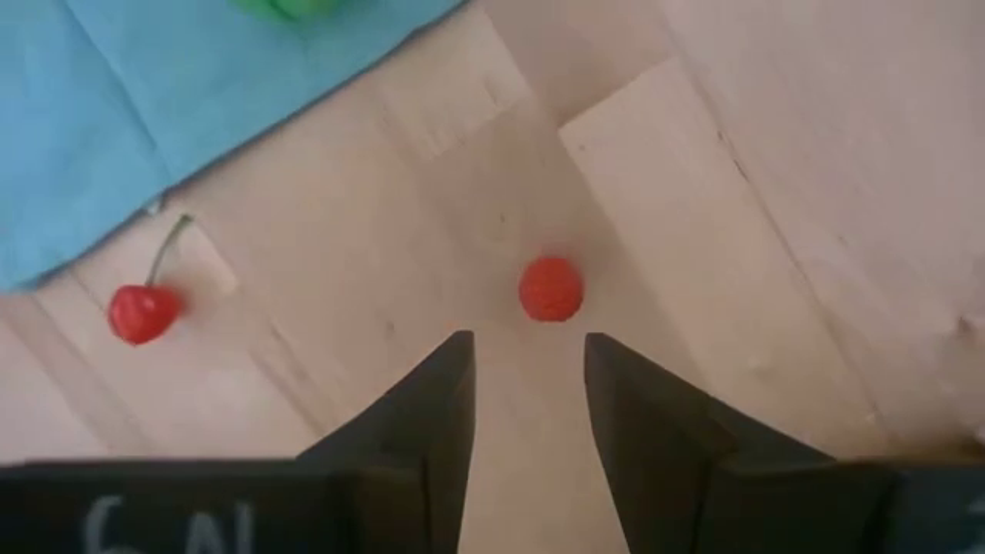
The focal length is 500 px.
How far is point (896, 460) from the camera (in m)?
0.183
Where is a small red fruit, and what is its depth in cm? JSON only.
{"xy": [145, 305], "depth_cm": 20.5}
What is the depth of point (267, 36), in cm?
17.9
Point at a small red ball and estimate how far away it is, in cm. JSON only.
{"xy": [551, 290], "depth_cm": 17.3}
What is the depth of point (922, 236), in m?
0.163
